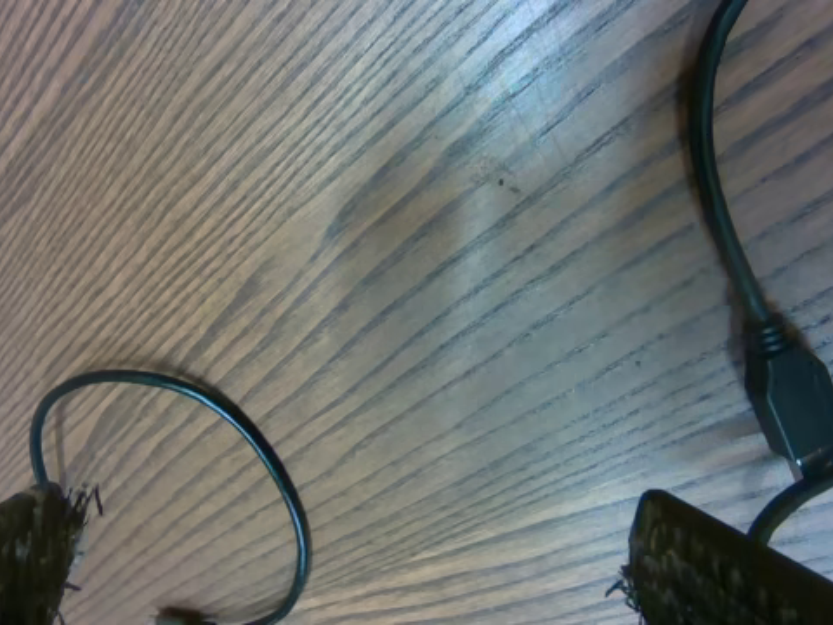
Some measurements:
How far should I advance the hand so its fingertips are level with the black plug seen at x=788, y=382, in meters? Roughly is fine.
0.04

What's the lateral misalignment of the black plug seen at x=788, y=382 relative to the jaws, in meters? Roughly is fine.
right: 0.10

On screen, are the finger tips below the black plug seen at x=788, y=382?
yes

